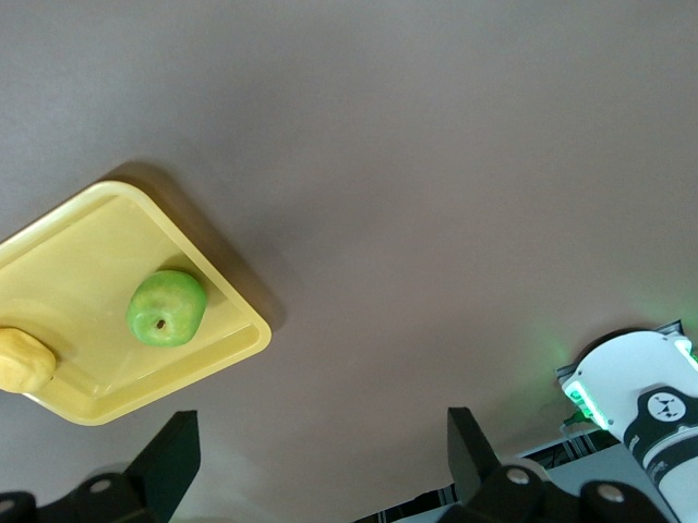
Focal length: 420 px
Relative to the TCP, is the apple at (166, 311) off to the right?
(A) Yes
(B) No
(B)
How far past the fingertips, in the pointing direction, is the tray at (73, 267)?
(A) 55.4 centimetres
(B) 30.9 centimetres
(B)
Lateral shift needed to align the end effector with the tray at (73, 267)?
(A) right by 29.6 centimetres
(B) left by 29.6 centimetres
(B)
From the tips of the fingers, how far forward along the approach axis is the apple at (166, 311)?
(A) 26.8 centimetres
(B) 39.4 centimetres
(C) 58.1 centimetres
(A)
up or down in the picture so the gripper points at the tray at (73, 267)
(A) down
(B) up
(B)
